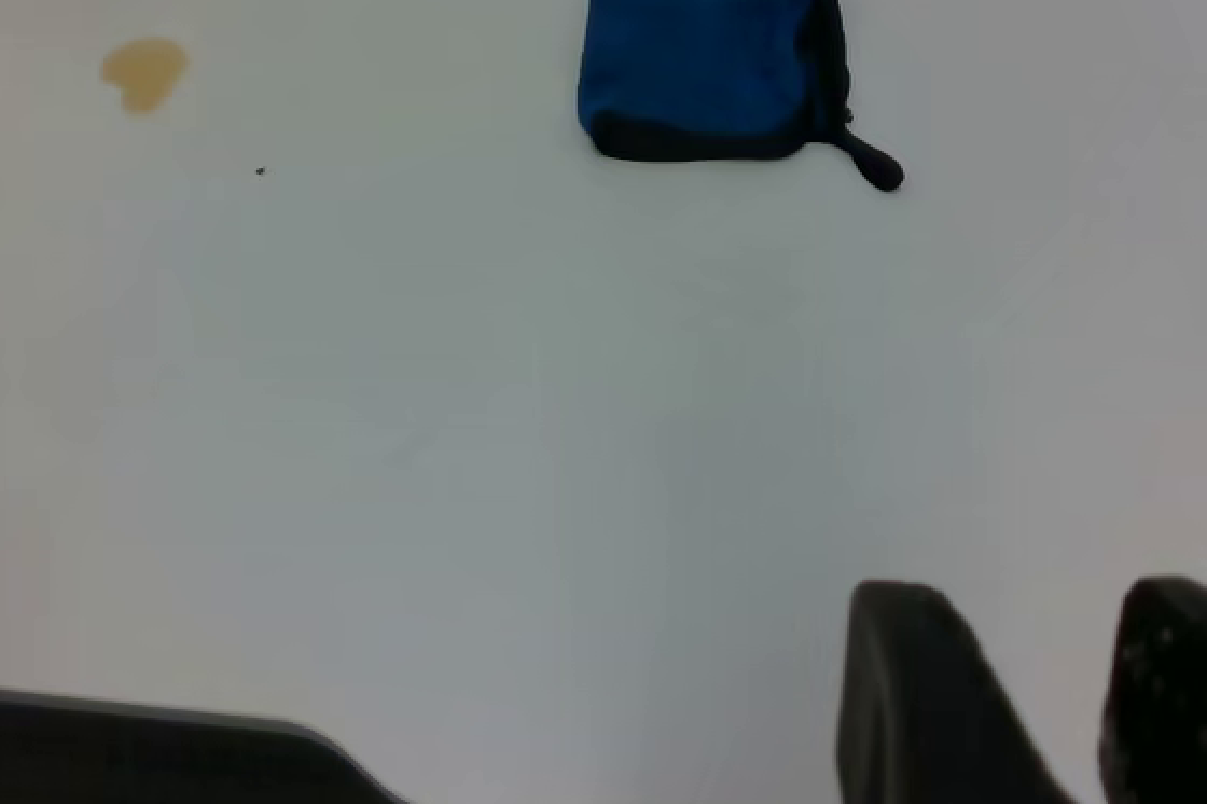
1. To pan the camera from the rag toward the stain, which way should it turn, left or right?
Left.
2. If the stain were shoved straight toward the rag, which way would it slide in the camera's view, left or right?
Right.
